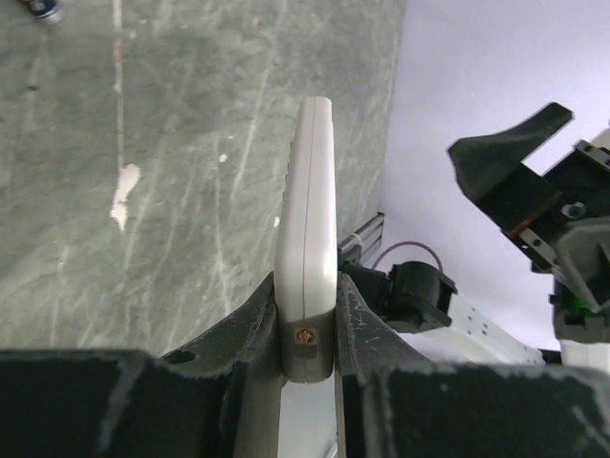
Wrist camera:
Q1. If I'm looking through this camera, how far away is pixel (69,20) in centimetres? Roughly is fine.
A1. About 16 centimeters

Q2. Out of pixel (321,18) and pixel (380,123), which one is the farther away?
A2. Pixel (380,123)

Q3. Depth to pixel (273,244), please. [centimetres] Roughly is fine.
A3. About 37 centimeters

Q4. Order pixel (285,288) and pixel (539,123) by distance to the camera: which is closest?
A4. Pixel (285,288)

